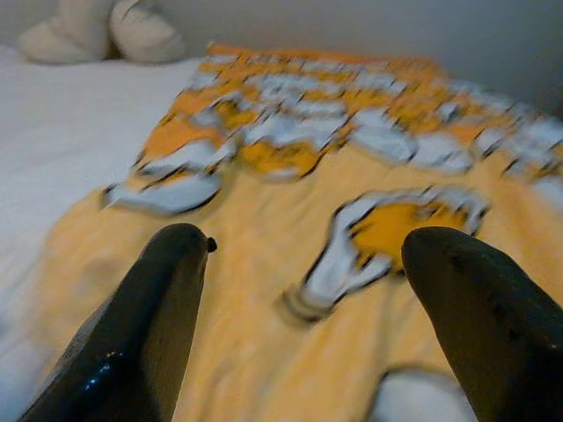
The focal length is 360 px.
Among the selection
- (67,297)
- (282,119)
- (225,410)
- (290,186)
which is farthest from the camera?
(282,119)

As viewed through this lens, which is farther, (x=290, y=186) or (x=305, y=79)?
(x=305, y=79)

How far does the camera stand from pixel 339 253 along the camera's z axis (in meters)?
0.331

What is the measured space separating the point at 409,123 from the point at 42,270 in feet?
1.909

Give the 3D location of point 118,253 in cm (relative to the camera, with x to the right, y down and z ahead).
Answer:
(-12.9, 3.5, 28.4)

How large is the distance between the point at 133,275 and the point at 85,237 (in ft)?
0.838

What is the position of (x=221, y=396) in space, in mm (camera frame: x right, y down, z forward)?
(-37, 115, 221)

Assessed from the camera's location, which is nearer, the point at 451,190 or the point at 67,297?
the point at 67,297

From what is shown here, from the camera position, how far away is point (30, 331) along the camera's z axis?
0.919ft

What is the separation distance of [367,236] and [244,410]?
196mm

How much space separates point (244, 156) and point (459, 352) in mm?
436

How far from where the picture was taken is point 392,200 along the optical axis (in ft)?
1.348

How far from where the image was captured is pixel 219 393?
22.2cm

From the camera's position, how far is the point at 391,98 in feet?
2.569

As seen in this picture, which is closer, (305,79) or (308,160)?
(308,160)

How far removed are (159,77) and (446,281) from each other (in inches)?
39.18

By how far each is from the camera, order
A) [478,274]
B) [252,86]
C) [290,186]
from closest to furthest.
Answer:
[478,274] → [290,186] → [252,86]

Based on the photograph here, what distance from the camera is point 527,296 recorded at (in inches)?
2.52

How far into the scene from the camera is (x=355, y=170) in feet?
1.568

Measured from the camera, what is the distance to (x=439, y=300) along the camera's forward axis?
88mm

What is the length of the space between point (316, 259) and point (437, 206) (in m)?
0.168

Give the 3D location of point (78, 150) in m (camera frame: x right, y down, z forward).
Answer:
(-0.315, -0.091, 0.558)

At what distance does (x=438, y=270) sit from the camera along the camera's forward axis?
87 millimetres
